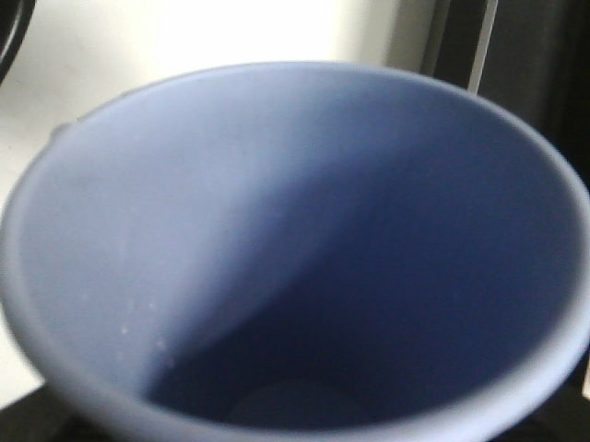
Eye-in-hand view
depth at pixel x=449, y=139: 9.0 centimeters
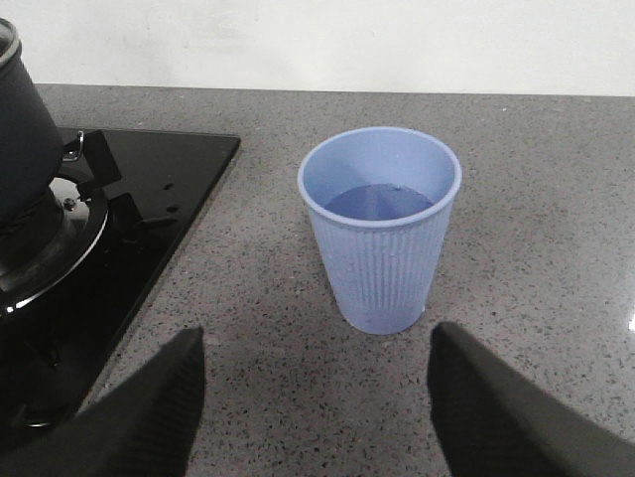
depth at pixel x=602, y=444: 6.7 centimeters
